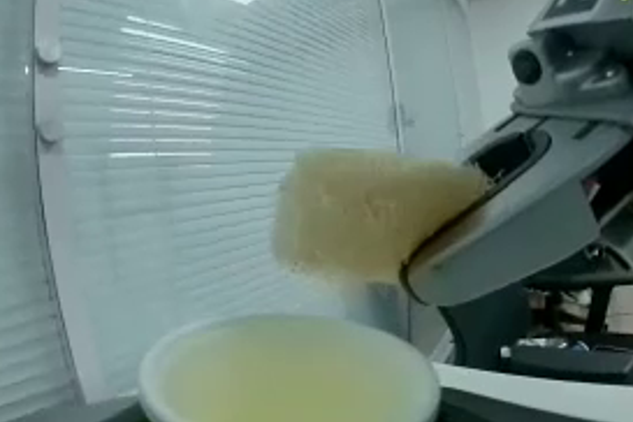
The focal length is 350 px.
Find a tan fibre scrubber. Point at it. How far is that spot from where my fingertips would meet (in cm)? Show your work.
Where the fingertips would meet: pixel (306, 379), depth ~ 11.0 cm
Tan fibre scrubber: pixel (355, 212), depth ~ 11.4 cm
Ahead = object depth - fingertip depth = 11.4 - 11.0 = 0.4 cm
Right of the fingertips ~ 1.6 cm
Down from the fingertips ~ -5.5 cm
Total distance = sqrt(ahead**2 + right**2 + down**2) = sqrt(0.4**2 + 1.6**2 + (-5.5)**2) = 5.7 cm
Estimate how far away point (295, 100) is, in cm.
74.0
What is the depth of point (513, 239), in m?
0.100
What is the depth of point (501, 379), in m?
0.326
